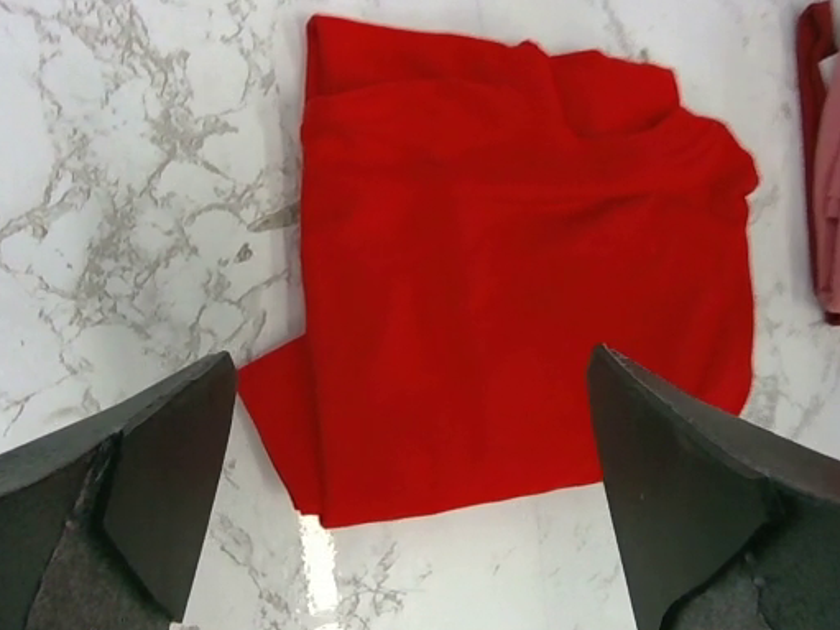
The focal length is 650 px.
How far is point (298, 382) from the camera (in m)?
0.259
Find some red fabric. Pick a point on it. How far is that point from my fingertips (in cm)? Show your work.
Where the fingertips would meet: at (408, 369), depth ≈ 14.9 cm
Red fabric: at (513, 208), depth ≈ 29.6 cm
Ahead = object depth - fingertip depth = 29.6 - 14.9 = 14.7 cm
Right of the fingertips ≈ 4.7 cm
Down from the fingertips ≈ -5.6 cm
Straight-line distance = √(ahead² + right² + down²) = √(14.7² + 4.7² + (-5.6)²) = 16.4 cm
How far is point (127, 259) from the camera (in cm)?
24.4
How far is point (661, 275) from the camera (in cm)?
33.2
